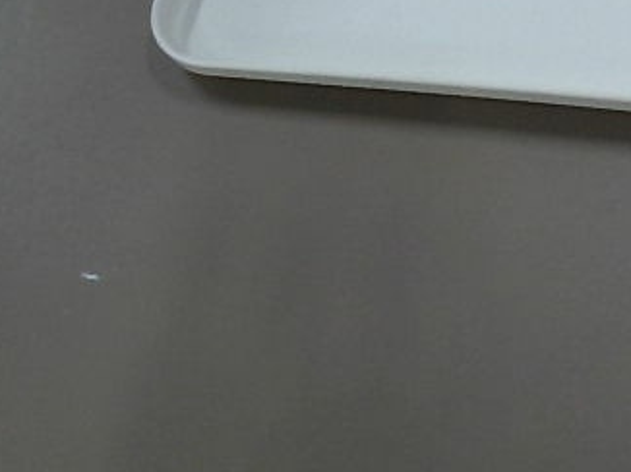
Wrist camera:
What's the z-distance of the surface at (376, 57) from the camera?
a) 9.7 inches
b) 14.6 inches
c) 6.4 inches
b) 14.6 inches
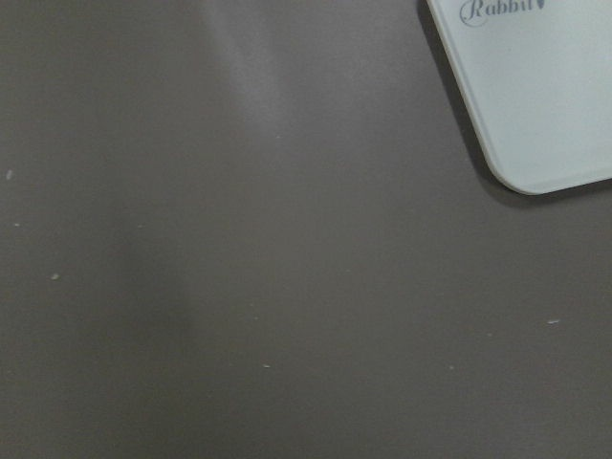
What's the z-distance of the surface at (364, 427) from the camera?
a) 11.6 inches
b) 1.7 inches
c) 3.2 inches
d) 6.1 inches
a) 11.6 inches
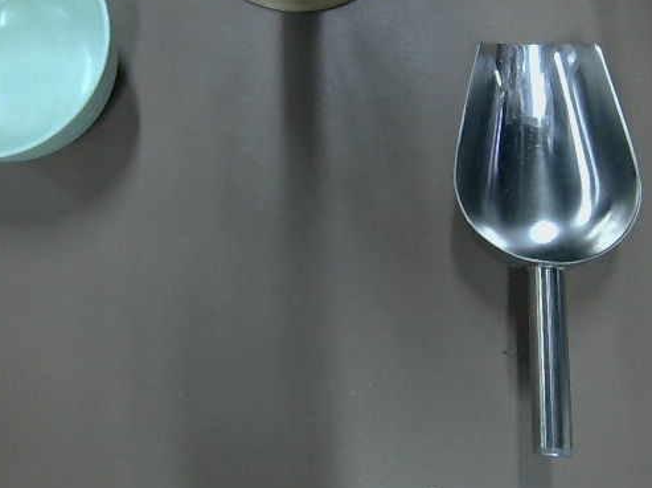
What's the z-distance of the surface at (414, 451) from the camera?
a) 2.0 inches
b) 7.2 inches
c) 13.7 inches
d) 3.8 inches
c) 13.7 inches
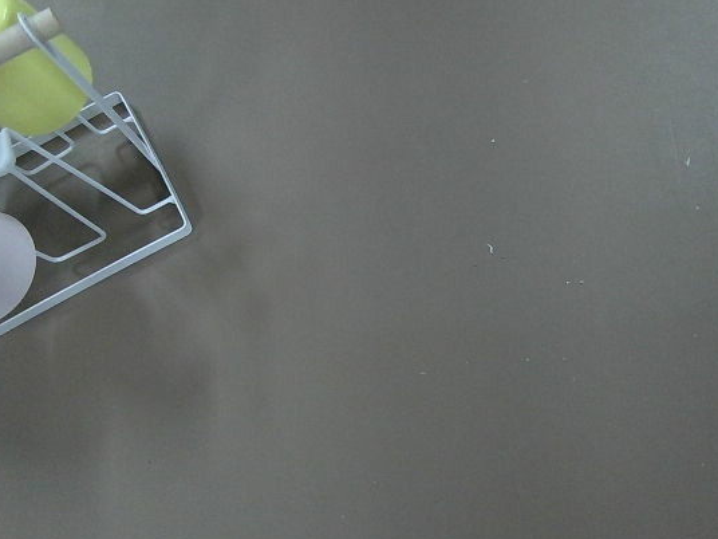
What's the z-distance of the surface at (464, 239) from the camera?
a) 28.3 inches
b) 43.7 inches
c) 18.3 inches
c) 18.3 inches
